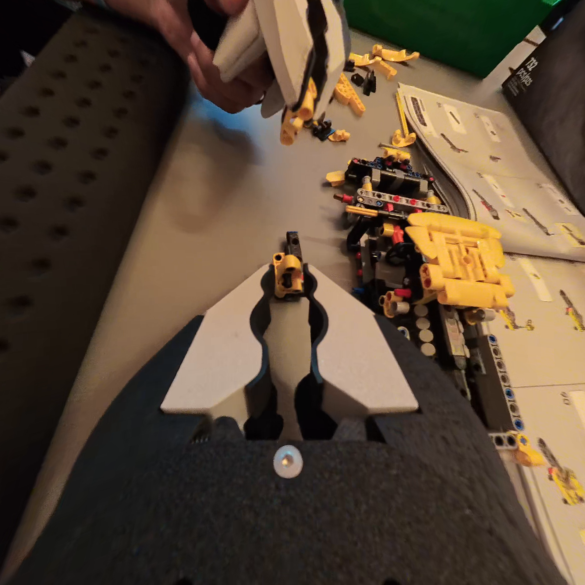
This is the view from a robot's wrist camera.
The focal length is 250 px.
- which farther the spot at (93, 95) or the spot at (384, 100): The spot at (384, 100)
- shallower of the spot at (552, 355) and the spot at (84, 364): The spot at (84, 364)
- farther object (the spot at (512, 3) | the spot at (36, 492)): The spot at (512, 3)
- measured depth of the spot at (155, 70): 20.5cm
